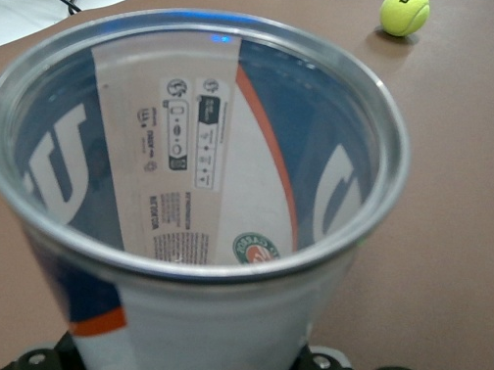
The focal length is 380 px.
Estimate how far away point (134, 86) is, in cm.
11.8
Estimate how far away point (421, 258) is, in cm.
30.3
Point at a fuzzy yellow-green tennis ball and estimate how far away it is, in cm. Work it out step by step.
Position in the image: (405, 10)
Edge pixels: (380, 12), (428, 12)
Size in pixels = 428 − 380 = 48 px
Actual size ≈ 6.8 cm
Depth = focal length × actual size / size in pixels = 380 × 6.8 / 48 = 53.8 cm
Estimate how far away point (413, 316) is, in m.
0.268
